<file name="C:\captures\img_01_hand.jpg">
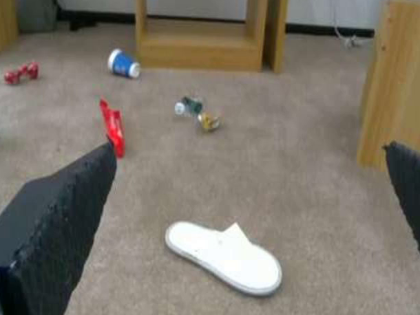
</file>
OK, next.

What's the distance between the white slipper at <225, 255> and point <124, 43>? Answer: 1.31 m
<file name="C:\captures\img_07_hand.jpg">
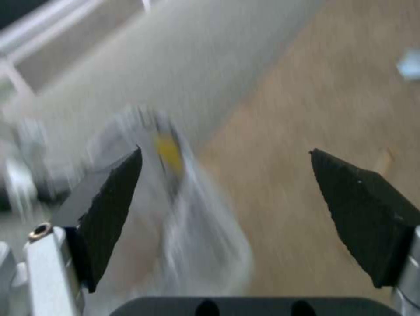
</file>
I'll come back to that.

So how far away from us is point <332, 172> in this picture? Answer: 0.11 m
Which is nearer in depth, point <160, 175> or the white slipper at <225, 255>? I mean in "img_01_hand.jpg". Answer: The white slipper at <225, 255>
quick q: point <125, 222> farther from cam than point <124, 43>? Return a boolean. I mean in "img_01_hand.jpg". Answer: False
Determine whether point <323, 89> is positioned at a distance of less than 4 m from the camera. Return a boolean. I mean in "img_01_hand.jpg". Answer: True
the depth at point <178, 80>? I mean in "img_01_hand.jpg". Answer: 1.44 m
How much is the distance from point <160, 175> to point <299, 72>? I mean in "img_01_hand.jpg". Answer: 0.95 m
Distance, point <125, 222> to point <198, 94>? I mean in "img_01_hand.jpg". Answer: 0.65 m
